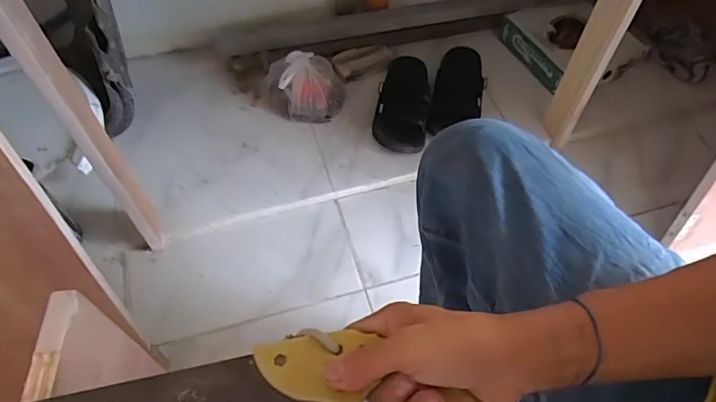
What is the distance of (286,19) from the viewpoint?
3.499 feet

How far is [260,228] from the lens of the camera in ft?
3.022

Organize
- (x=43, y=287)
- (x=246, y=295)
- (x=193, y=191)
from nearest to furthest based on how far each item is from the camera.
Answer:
(x=43, y=287) → (x=246, y=295) → (x=193, y=191)

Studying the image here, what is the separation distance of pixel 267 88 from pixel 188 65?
202mm

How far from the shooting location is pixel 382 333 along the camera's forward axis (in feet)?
1.172

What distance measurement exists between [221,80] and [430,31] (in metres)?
0.465

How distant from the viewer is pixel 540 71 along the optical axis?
105.1 cm

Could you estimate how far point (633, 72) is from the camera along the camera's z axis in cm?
105.9

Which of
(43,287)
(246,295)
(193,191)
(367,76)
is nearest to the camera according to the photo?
(43,287)

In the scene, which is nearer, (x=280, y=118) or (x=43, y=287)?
(x=43, y=287)

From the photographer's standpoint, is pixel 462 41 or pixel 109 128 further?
pixel 462 41

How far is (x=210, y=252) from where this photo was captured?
2.959 ft

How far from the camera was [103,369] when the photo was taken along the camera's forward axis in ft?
1.290

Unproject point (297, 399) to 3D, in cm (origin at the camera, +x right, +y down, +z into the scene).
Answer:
(-4.1, 13.4, 33.8)

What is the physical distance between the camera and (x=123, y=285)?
832mm

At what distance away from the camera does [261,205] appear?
938mm

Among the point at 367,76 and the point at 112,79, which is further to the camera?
the point at 367,76

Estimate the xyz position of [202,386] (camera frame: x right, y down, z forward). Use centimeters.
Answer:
(-10.6, 12.6, 34.2)

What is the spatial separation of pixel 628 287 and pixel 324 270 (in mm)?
597

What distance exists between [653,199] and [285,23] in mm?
811

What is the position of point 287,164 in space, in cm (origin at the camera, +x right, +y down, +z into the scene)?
(-13.6, -7.1, 97.3)

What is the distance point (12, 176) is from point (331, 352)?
331mm

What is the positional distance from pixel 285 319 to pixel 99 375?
0.452 meters
